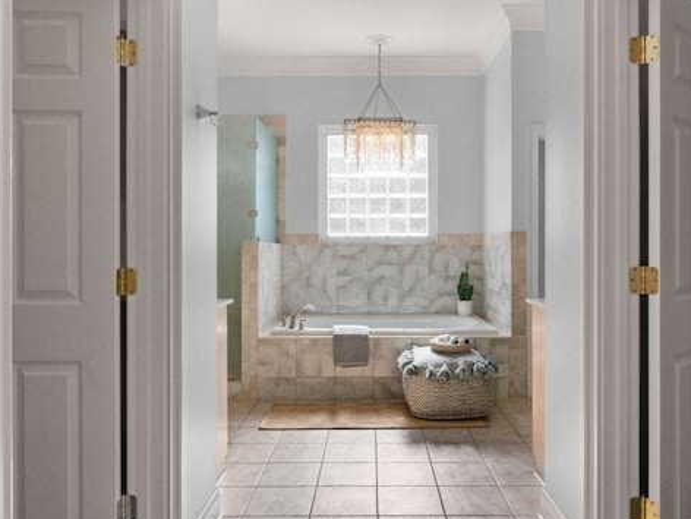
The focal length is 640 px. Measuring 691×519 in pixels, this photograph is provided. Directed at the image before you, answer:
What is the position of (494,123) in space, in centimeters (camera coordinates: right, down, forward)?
(125, -113, 530)

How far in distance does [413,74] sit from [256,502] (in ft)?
13.4

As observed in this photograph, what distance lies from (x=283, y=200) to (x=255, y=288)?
1306mm

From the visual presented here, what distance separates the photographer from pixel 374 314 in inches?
226

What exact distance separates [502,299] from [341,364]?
1.40 m

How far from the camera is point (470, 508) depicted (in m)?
2.78

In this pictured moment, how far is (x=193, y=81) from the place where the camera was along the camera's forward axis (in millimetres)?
2355

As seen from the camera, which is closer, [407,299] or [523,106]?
[523,106]

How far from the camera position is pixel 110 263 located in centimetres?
198

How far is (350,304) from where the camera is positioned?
5773 millimetres

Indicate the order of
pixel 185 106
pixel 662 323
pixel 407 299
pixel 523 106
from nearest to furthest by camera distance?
1. pixel 662 323
2. pixel 185 106
3. pixel 523 106
4. pixel 407 299

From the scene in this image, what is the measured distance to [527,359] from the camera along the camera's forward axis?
4.72m

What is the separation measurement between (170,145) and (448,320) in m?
3.79

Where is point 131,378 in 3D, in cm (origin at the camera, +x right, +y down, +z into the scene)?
(-66, 37, 200)

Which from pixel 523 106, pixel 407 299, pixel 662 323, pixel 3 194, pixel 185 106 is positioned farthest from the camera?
pixel 407 299

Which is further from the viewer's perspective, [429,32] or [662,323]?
[429,32]

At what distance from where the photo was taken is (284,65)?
18.9 ft

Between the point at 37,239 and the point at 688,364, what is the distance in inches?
81.2

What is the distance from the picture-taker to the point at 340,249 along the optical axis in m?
5.82

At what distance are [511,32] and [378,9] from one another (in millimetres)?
996

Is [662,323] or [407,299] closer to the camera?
[662,323]

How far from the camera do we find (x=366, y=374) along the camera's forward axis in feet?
15.4

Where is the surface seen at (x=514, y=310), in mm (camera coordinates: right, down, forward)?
(1278, 382, 4761)
